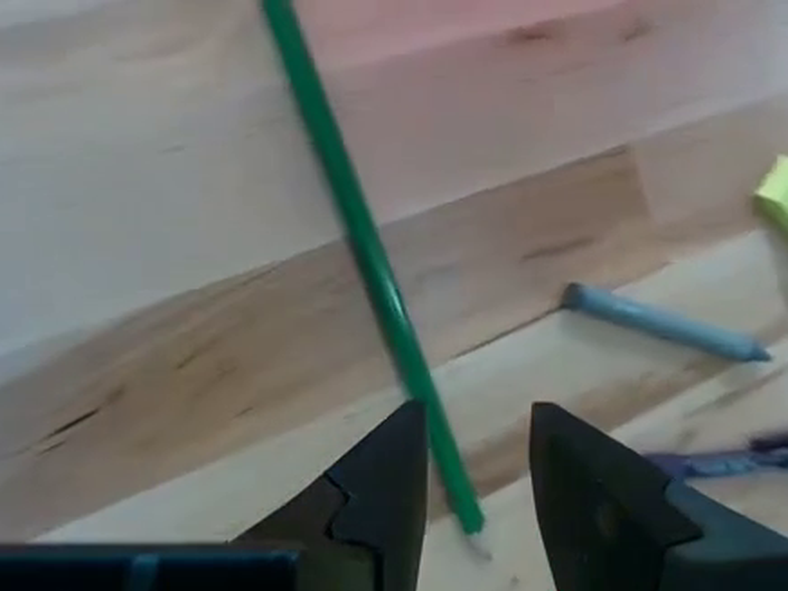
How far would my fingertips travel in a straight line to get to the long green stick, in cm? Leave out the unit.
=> 10.5
